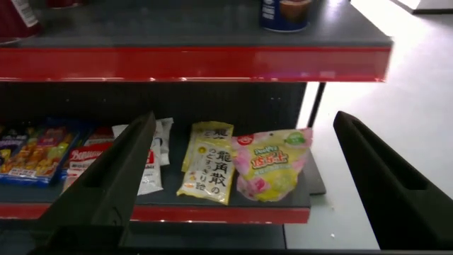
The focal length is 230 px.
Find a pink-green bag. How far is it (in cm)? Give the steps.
Pixel: (272, 164)
Endpoints: (236, 168), (304, 163)
Size in the image = √((304 - 236)² + (168 - 163)²) = 68 px
True size ≈ 15.5 cm
Depth = focal length · true size / size in the image = 230 · 15.5 / 68 = 52.4 cm
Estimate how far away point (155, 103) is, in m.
0.732
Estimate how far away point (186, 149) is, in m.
0.706
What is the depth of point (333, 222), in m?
1.031
